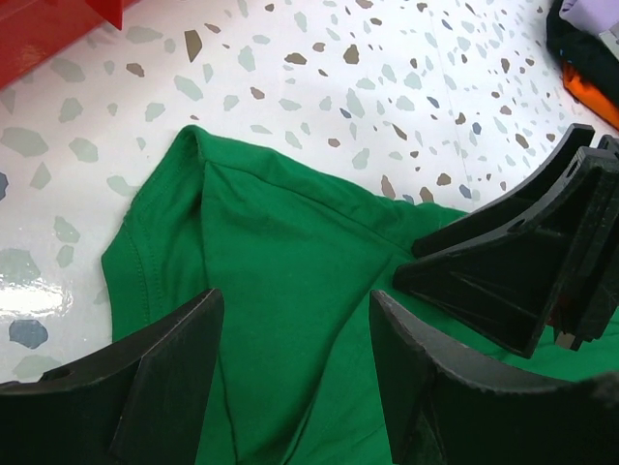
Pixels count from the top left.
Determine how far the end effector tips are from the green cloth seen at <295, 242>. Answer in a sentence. Right now, the green cloth seen at <295, 242> is 88 millimeters from the gripper tips.
